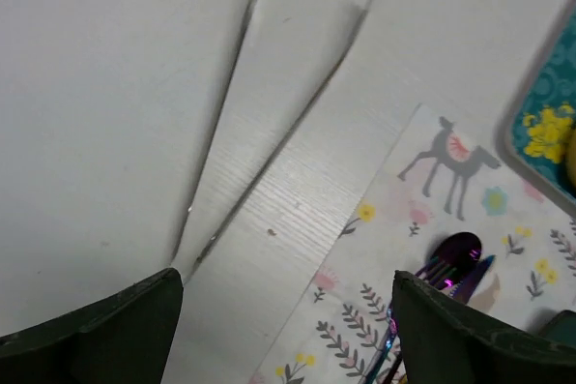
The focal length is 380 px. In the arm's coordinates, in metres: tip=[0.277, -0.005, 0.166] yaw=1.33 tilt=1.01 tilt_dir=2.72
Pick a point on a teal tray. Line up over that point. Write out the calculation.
Teal tray: at (573, 82)
Going straight down, the gripper lands at: (240, 275)
Error right in the picture ≈ 0.298 m
Error up in the picture ≈ 0.179 m
Picture right, in the arm's axes = (cos(yaw), sin(yaw)) = (cos(1.33), sin(1.33)) = (0.238, 0.971)
Picture up, in the arm's axes = (-sin(yaw), cos(yaw)) = (-0.971, 0.238)
Move = error right × picture right + error up × picture up = 0.298 × (0.238, 0.971) + 0.179 × (-0.971, 0.238) = (-0.103, 0.332) m
Goal = tip + move = (0.277, -0.005) + (-0.103, 0.332) = (0.174, 0.327) m
Length of the move = √((-0.103)² + 0.332²) = 0.348 m
Lined up to begin with (within 0.02 m)? 0.348 ≥ 0.02, so no
